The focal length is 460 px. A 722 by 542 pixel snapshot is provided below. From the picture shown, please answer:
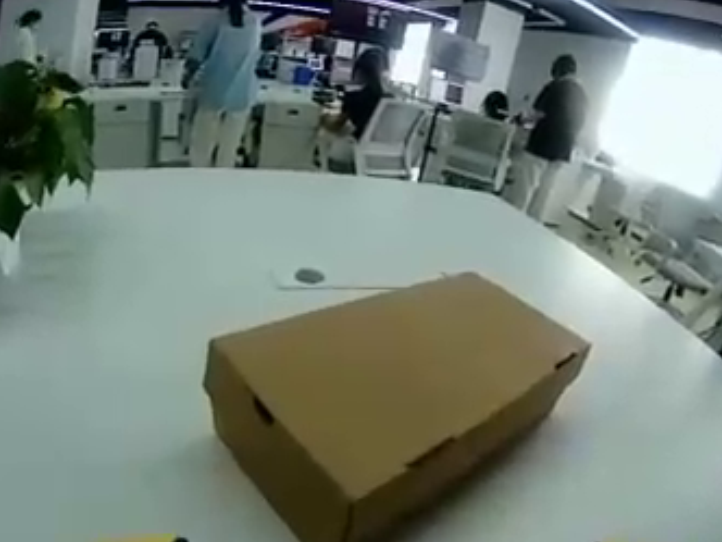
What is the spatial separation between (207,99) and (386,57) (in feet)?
4.05

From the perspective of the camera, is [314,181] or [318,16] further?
[318,16]

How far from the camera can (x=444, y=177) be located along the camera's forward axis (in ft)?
10.78

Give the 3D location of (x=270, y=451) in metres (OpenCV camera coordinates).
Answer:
(-0.056, 0.108, 0.259)

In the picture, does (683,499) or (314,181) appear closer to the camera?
(683,499)

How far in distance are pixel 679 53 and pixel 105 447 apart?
5.41m

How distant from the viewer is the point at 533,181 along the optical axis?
322.4cm

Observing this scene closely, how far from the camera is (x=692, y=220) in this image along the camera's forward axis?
274.1 centimetres

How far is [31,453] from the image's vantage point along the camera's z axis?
272mm

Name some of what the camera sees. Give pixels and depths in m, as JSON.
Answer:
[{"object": "closed brown cardboard shoe box", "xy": [392, 405], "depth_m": 0.269}]

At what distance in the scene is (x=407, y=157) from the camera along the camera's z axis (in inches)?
113.10

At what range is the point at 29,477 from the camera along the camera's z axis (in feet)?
0.83

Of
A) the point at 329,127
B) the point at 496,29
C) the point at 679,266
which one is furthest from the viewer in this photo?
the point at 496,29

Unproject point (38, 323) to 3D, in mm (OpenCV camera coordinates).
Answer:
(-362, 44, 419)

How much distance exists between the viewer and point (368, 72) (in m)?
2.72

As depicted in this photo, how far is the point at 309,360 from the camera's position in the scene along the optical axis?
0.976ft

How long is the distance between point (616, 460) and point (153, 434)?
1.403ft

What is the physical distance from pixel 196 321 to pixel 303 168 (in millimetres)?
2759
